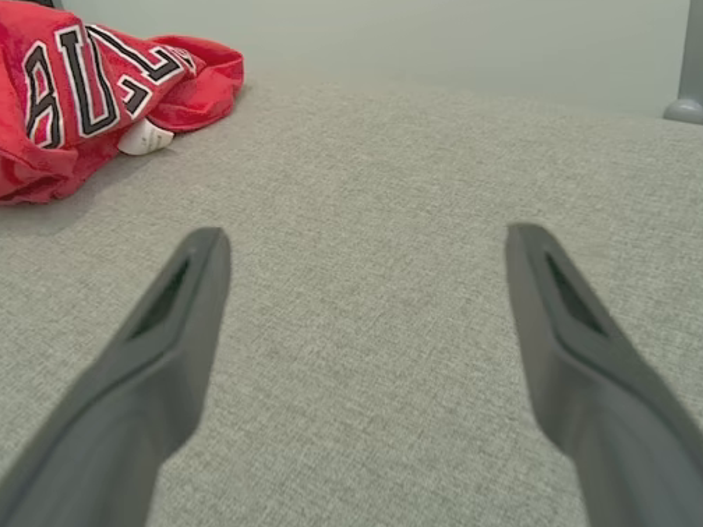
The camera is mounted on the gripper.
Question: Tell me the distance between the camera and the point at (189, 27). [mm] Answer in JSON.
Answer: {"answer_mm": 975}

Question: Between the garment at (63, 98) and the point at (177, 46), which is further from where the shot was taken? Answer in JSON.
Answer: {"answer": "point at (177, 46)"}

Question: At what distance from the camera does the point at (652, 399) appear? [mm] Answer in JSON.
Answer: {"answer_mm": 79}

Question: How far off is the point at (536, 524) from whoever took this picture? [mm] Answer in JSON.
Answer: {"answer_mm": 202}

